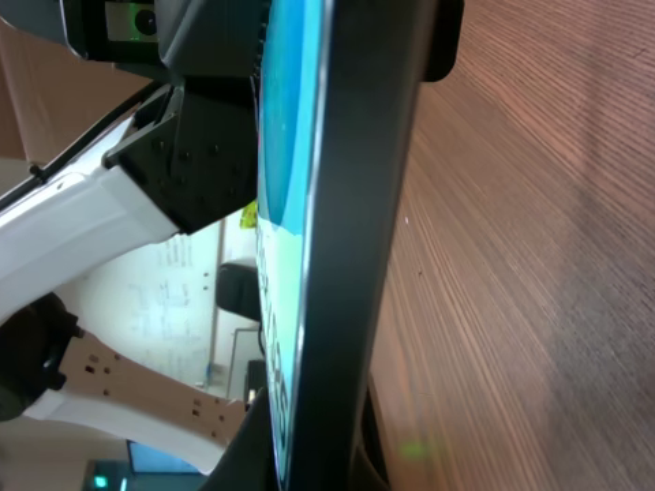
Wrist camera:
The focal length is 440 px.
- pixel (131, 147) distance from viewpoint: 0.225 meters
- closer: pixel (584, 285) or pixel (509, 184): Pixel (584, 285)
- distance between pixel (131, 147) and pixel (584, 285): 0.246 meters
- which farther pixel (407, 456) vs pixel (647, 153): Pixel (407, 456)
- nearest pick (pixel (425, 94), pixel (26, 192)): Pixel (26, 192)
